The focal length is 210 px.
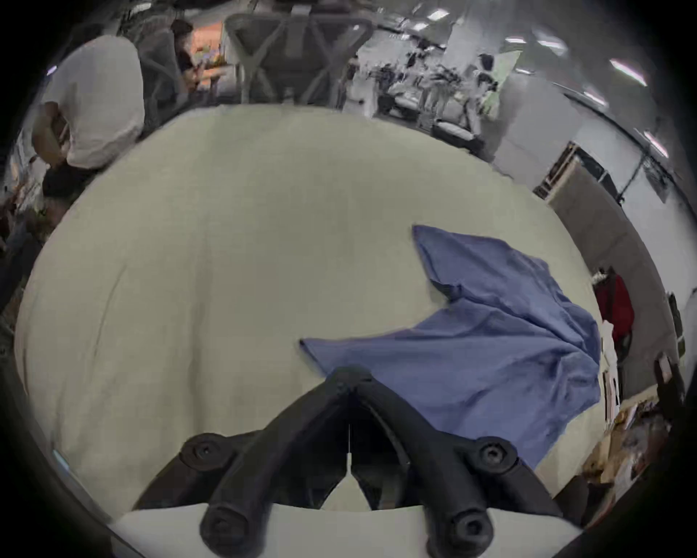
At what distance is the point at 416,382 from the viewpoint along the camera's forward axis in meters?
0.157

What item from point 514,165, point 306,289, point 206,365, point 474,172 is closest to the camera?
point 206,365

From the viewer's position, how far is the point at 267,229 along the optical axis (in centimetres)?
24.5

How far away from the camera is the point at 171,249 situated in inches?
7.85

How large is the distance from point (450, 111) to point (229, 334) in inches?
150.45

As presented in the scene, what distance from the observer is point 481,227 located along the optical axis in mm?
354

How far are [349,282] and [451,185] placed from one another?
398mm

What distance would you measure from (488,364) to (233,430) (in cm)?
25.1

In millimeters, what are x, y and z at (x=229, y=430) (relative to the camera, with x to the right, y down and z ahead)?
(-98, 124, 122)

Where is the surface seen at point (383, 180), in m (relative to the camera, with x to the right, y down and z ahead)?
(0.066, -0.190, 0.364)

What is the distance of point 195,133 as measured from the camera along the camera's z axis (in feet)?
1.353

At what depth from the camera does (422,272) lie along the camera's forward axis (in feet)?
0.832

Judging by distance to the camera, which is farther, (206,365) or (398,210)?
(398,210)

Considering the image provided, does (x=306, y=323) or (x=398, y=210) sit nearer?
(x=306, y=323)

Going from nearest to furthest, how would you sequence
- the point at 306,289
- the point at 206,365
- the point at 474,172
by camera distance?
the point at 206,365 < the point at 306,289 < the point at 474,172

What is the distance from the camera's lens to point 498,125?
188.2 centimetres

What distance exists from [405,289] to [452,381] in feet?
0.377

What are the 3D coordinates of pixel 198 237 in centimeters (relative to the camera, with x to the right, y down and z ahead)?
(-19.4, -5.5, 21.8)

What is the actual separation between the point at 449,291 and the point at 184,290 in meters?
0.310

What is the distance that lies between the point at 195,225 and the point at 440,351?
34.0cm

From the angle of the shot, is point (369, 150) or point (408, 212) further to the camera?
point (369, 150)

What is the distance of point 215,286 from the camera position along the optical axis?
0.189m

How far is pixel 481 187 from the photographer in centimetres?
48.5
